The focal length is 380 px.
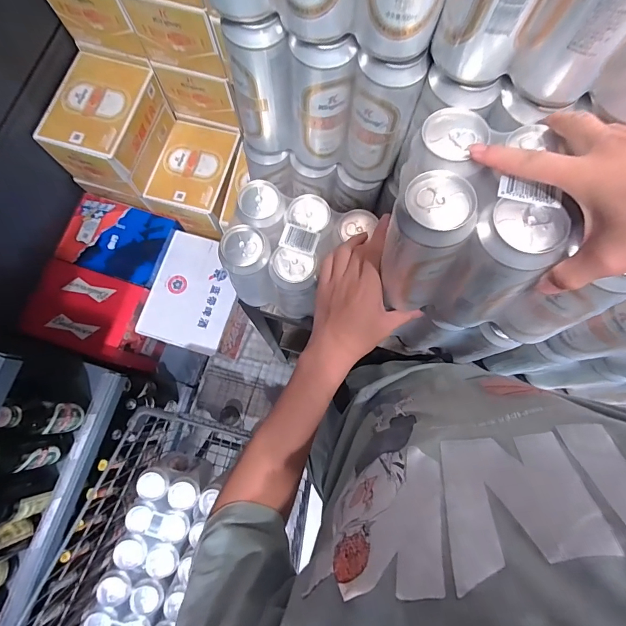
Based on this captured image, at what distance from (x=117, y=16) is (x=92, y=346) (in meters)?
0.829

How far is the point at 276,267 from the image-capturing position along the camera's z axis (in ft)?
1.513

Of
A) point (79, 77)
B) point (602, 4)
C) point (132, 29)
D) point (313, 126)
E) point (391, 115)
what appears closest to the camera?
point (602, 4)

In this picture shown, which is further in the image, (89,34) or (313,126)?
(89,34)

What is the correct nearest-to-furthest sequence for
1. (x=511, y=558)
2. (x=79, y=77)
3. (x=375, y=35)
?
(x=511, y=558)
(x=375, y=35)
(x=79, y=77)

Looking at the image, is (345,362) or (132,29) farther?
(132,29)

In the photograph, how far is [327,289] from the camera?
0.425m

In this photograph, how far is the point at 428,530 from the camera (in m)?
0.212

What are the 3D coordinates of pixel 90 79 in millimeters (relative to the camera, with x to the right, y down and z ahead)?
(-584, -615, 987)

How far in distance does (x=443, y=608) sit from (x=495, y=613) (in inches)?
0.90

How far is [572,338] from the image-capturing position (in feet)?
1.269

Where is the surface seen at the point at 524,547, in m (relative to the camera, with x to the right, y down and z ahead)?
(0.105, 0.116, 0.186)

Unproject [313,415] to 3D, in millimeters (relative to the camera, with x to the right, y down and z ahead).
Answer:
(0, 106, 388)

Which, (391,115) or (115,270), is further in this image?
(115,270)

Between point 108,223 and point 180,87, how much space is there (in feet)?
1.507

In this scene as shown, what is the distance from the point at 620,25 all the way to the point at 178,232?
3.740ft

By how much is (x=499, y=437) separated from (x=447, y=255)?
0.476 feet

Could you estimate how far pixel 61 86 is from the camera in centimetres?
101.2

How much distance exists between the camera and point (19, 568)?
798mm

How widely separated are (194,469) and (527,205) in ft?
2.709

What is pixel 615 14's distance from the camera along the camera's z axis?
236 mm

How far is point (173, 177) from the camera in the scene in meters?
1.122

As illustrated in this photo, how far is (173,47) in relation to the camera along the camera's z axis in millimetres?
913
